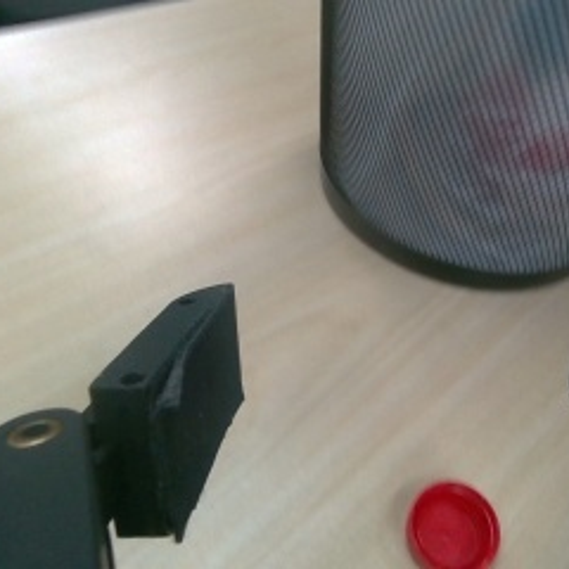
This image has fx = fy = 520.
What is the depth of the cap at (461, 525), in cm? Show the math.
Actual size ≈ 3.3 cm
Edge pixels: (408, 525), (499, 525)
Apparent size = 499 − 408 = 91 px
Distance from the camera = focal length × actual size / apparent size = 520 × 3.3 / 91 = 18.9 cm
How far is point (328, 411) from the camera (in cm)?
21.7
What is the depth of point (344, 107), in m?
0.251
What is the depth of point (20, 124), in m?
0.311
